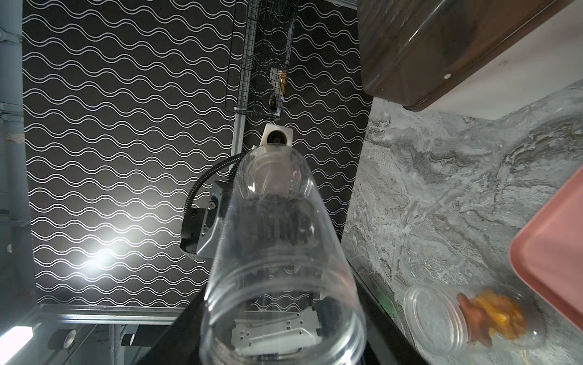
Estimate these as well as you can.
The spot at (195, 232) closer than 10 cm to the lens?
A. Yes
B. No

B. No

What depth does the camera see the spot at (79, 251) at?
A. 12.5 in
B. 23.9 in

B. 23.9 in

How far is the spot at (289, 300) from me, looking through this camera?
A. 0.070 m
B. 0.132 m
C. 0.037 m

A. 0.070 m

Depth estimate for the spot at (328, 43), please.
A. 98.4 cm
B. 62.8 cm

B. 62.8 cm

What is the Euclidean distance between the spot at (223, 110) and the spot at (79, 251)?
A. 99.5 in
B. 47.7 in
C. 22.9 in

C. 22.9 in

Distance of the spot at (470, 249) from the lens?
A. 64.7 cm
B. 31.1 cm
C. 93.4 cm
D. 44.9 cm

B. 31.1 cm

